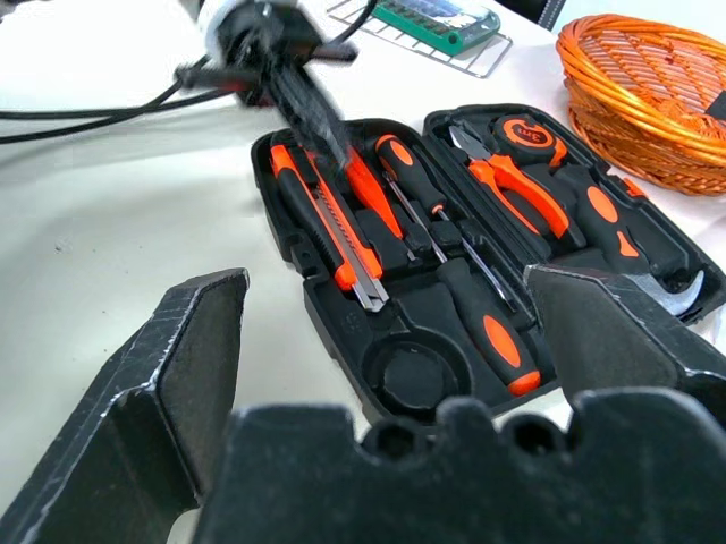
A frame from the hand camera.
- nearer item, the spot at pixel 411,413 vs the utility knife near 340,244: spot at pixel 411,413
- the spot at pixel 112,27 depth (inches): 16.8
- distance from the spot at pixel 556,305 to the utility knife near 340,244 (inches): 7.3
- farther from viewpoint the spot at pixel 615,283 vs the spot at pixel 447,22: spot at pixel 447,22
- the spot at pixel 143,296 z distance from camera (inches): 9.8
- nearer to lens (the spot at pixel 594,198 / the spot at pixel 556,305): spot at pixel 556,305
- distance between the spot at pixel 143,296 and the spot at pixel 615,283 (inches): 9.4
